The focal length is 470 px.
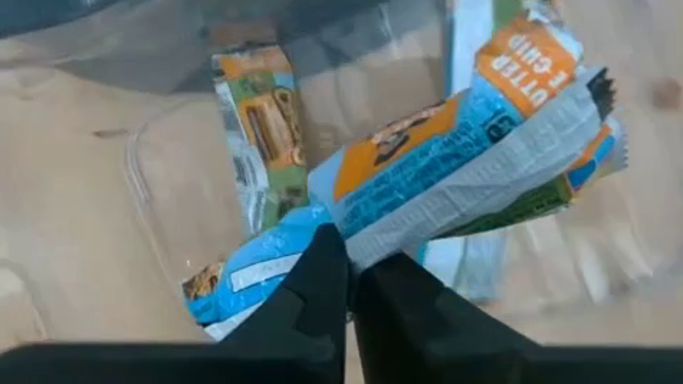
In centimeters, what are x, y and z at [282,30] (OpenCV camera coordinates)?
(-2.5, -6.9, 19.6)

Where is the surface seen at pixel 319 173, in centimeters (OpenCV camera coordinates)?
(-0.5, -0.4, 10.4)

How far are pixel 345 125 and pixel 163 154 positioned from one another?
87mm

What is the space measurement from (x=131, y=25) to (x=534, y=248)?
0.666 ft

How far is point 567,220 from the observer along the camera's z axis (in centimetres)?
19.9

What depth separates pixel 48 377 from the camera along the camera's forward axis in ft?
0.115

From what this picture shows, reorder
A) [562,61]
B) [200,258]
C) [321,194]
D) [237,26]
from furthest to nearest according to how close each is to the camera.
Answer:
1. [200,258]
2. [237,26]
3. [321,194]
4. [562,61]

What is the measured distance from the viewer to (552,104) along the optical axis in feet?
0.250

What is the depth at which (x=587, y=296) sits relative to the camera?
20.3cm

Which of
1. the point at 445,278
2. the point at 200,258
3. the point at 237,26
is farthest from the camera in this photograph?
the point at 200,258

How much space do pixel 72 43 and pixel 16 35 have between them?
0.032 metres

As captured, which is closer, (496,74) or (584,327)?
(496,74)

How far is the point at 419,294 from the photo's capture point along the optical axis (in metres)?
0.071

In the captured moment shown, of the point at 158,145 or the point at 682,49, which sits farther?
the point at 158,145

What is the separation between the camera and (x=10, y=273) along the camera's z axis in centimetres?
23.7

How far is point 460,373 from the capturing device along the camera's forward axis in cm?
4.4

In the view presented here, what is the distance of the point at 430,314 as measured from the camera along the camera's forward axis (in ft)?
0.216

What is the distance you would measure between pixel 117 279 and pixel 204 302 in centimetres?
13.9

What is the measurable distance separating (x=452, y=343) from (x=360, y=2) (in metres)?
0.164

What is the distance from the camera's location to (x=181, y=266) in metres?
0.223

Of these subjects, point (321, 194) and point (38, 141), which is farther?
point (38, 141)

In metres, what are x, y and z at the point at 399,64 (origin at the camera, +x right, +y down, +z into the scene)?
(0.023, -0.053, 0.193)

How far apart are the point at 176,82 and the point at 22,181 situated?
0.101 m
